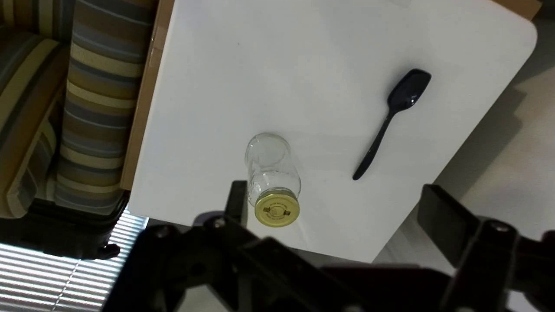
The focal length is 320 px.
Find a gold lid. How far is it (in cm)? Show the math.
Position in the image: (276, 208)
Opposite edges: (255, 207), (299, 207)
Size in pixels = 299 - 255 = 44 px
True size ≈ 6.3 cm
Distance from the camera = focal length × true size / size in pixels = 320 × 6.3 / 44 = 45.8 cm
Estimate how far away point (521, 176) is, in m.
0.746
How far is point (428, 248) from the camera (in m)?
0.934
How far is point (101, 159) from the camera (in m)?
0.633
